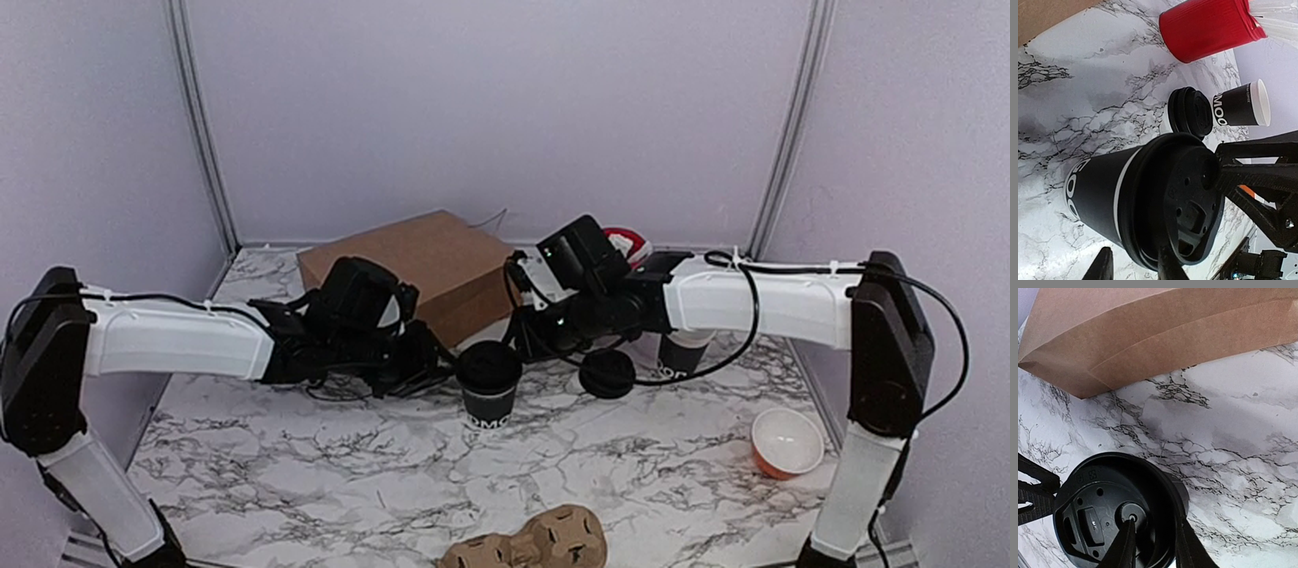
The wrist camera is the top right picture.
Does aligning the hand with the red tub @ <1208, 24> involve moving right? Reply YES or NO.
YES.
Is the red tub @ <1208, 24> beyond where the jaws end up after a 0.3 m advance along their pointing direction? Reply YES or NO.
NO.
